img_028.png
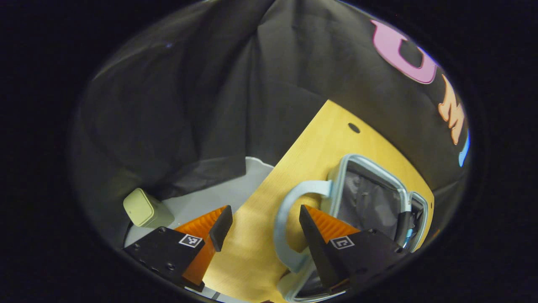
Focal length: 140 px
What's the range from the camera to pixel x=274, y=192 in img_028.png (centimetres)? 19.6
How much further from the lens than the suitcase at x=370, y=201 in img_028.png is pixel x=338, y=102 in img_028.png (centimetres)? 27.5
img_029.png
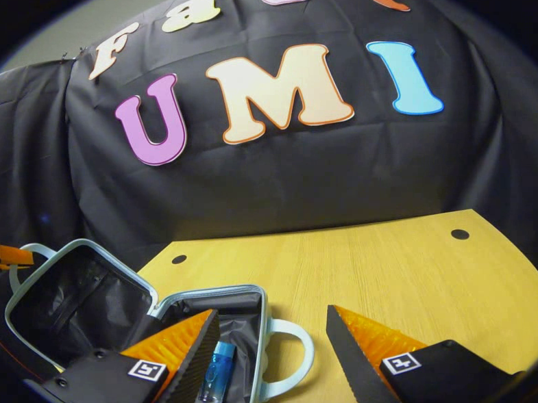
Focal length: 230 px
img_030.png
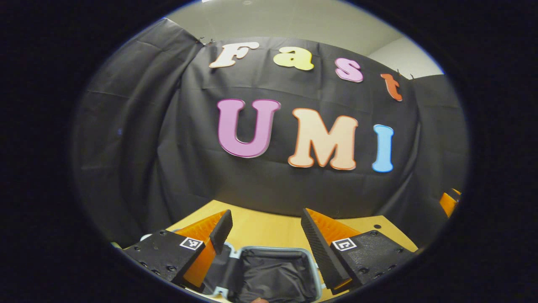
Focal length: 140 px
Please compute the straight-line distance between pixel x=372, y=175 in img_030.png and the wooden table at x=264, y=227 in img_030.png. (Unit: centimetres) 61.6
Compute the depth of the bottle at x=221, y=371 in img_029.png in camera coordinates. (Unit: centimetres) 23.6
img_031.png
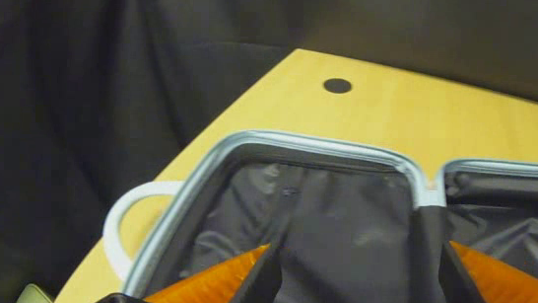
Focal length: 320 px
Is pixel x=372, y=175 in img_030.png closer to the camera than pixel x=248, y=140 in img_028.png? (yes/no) yes
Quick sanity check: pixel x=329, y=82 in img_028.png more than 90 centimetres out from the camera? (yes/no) no
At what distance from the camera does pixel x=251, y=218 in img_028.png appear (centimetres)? 16.4
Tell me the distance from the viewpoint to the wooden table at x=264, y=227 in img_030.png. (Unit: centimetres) 50.5
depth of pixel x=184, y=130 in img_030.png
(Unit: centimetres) 64.4
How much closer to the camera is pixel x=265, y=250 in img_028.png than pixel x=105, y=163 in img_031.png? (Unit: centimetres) 62.4
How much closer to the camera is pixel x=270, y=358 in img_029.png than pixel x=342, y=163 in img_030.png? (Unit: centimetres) 29.2
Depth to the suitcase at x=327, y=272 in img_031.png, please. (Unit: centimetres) 25.1
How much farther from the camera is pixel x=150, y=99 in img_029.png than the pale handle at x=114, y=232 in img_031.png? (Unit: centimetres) 32.3
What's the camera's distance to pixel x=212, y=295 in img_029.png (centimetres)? 37.8
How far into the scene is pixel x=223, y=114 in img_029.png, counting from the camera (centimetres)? 60.0
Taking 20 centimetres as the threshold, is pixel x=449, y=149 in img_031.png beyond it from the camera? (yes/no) yes
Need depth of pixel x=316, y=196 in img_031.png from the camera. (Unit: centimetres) 31.5
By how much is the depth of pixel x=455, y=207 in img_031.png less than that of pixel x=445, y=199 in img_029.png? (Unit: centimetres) 27.7
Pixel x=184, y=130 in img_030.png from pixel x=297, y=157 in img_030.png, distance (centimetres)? 62.5
